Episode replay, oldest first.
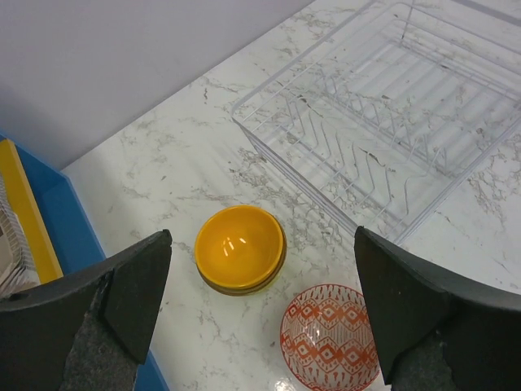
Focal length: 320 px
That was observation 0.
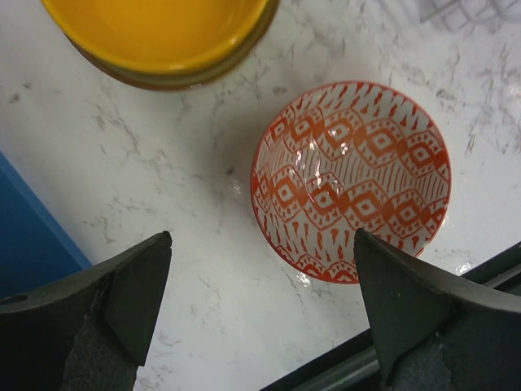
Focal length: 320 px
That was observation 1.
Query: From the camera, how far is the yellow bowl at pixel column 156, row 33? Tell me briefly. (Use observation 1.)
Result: Roughly 17.0 cm.
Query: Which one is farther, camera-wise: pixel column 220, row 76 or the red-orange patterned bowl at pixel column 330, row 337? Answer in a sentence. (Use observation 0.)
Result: Pixel column 220, row 76 sits farther back.
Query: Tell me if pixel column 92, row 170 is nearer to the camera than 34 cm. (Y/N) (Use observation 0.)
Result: N.
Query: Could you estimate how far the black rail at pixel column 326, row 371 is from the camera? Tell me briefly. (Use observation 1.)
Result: 29.8 cm from the camera.
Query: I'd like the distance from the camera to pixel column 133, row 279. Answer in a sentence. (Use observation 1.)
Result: It's 10.5 cm away.
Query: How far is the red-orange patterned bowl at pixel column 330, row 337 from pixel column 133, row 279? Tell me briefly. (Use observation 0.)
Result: About 34.8 cm apart.
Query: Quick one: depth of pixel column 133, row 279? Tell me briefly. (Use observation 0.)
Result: Around 10.7 cm.
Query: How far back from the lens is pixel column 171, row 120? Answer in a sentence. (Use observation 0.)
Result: The camera is 64.8 cm from pixel column 171, row 120.
